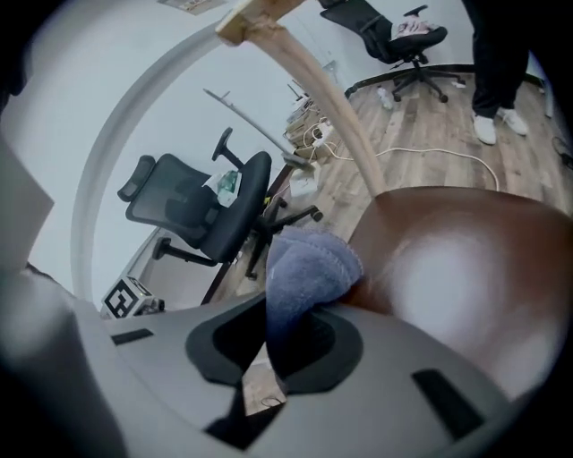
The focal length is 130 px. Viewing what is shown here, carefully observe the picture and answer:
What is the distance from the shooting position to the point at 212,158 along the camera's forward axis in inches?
26.33

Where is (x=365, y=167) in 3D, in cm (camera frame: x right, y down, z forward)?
(10.3, -7.5, 13.9)

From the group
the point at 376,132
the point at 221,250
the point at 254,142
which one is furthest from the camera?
the point at 254,142

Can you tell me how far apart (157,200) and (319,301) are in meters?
1.03

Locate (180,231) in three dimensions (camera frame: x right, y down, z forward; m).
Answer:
(-0.591, 0.010, 0.703)

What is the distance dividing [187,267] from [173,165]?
913 mm

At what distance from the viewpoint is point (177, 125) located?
692 millimetres

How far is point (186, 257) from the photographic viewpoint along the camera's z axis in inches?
20.46

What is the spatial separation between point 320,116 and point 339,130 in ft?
3.93

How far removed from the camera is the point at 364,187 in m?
0.63

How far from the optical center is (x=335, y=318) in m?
0.07

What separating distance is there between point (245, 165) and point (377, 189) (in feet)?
2.02

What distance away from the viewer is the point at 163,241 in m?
0.39

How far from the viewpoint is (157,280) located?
39.74 inches

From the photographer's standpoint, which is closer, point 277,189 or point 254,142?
point 254,142

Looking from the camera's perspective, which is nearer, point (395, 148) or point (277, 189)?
point (395, 148)

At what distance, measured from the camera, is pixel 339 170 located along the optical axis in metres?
0.82

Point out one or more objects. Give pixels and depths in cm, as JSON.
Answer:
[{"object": "black office chair", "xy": [201, 210], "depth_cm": 81.9}, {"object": "blue cloth", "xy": [304, 267], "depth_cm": 8.1}]
